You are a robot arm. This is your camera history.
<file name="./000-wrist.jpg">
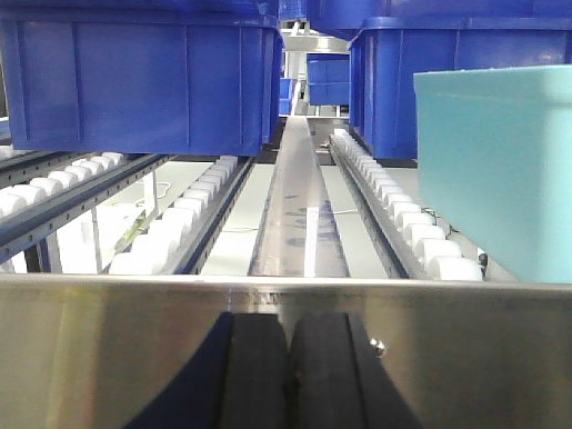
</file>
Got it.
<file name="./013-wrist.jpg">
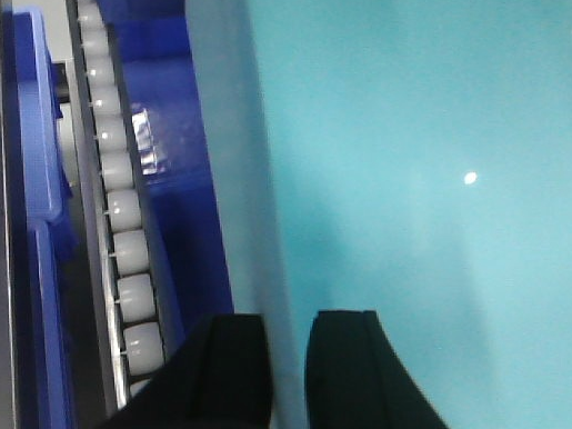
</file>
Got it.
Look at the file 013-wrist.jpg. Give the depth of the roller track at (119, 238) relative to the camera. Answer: It's 41.9 centimeters away.
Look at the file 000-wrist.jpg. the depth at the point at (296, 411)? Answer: The depth is 8.2 centimeters.
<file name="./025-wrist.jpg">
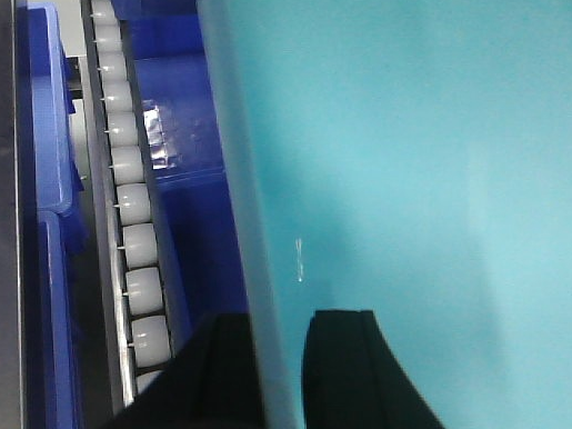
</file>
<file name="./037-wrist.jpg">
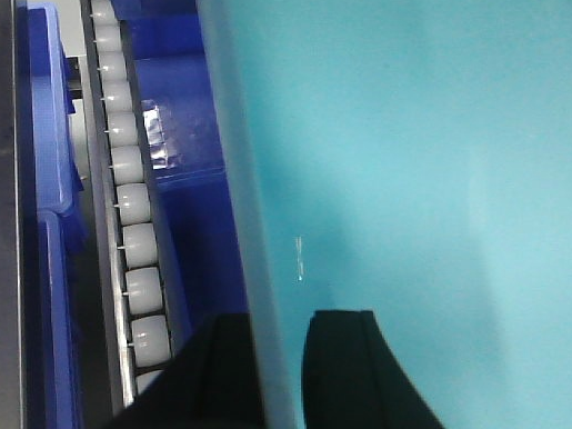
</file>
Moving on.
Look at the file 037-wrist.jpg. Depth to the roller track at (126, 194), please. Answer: 44.3 centimeters from the camera.
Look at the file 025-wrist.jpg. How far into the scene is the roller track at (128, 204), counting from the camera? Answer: 43.0 centimeters, roughly.
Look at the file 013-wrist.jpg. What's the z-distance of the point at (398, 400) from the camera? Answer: The point at (398, 400) sits about 8.2 centimeters away.
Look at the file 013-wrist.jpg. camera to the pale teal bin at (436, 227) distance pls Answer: It's 21.7 centimeters away.
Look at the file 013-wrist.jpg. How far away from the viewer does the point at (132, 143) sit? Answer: 47.8 centimeters or so.
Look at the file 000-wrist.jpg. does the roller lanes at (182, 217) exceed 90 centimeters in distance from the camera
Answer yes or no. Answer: No.
